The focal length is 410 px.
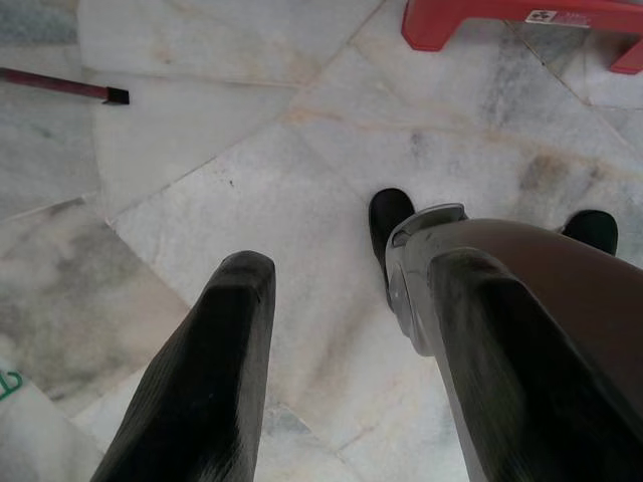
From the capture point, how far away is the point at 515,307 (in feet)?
0.23

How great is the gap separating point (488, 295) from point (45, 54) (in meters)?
0.78

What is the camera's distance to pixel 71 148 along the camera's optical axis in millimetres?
640

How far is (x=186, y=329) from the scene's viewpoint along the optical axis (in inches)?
2.60

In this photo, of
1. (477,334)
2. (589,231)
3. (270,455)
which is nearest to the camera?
(477,334)

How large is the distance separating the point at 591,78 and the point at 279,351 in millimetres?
616

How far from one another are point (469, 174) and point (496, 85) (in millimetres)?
133

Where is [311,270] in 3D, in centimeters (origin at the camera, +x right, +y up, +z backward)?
(-2.1, -4.4, -63.8)

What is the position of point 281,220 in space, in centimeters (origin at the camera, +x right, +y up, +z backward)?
(-6.8, 3.3, -63.2)

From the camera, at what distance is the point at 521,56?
0.59 meters

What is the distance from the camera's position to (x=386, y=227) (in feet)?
1.96

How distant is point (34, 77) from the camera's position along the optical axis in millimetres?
527

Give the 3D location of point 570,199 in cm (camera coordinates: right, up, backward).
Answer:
(36.1, 6.4, -60.2)

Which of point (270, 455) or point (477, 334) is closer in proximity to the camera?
point (477, 334)

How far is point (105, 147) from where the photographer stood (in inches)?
25.00

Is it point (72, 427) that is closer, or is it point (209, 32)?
point (209, 32)

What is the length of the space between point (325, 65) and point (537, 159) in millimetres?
342

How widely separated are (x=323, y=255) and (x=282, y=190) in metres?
0.12

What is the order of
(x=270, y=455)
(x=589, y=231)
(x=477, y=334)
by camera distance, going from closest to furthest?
1. (x=477, y=334)
2. (x=589, y=231)
3. (x=270, y=455)

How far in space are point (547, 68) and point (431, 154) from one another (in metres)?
0.20

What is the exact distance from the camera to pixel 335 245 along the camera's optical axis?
631 mm

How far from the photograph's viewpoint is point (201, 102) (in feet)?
2.03
